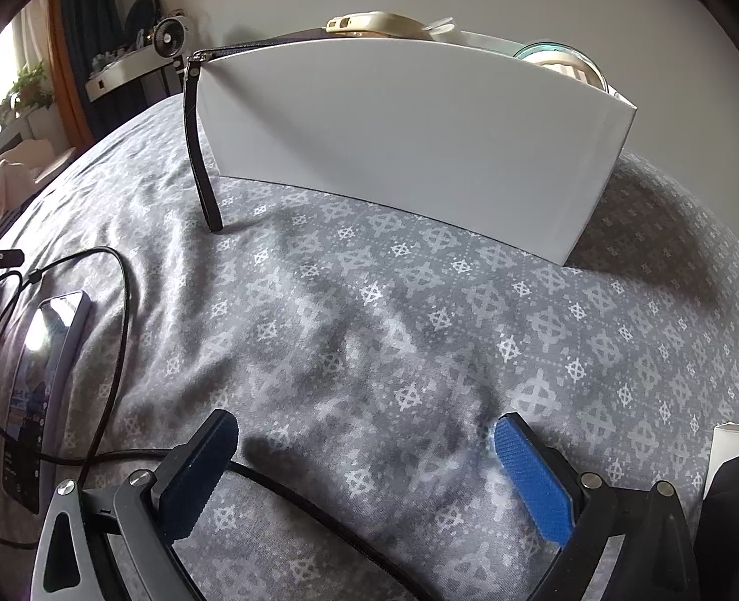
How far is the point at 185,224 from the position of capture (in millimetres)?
209

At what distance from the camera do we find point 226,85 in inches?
5.97

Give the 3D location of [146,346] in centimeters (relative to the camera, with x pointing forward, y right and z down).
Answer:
(14.7, -13.2, 2.5)

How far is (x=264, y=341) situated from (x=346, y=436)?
0.211ft

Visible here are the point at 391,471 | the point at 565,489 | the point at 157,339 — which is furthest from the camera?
the point at 157,339

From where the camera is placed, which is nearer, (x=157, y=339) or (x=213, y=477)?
(x=213, y=477)

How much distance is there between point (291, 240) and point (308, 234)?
0.012m

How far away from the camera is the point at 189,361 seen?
143mm

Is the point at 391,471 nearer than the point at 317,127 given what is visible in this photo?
Yes

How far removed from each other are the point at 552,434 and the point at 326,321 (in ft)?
0.415

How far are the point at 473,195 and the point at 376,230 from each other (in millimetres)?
65

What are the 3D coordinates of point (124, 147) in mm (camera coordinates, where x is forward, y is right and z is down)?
(363, -426, -281)

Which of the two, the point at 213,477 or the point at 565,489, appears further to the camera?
the point at 213,477

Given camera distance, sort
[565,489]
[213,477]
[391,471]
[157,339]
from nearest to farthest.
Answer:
[565,489], [213,477], [391,471], [157,339]

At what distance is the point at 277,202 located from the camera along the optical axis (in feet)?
0.715

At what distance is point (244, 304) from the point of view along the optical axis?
0.163 m

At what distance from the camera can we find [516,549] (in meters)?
0.086

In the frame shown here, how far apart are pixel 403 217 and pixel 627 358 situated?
0.175 metres

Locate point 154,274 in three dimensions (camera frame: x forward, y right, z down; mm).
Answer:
(179, -151, -21)

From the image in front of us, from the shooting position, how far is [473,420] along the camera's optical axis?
124mm

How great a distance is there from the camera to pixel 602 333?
149mm

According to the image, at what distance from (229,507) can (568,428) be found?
16.2 cm

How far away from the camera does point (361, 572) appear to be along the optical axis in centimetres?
8.6
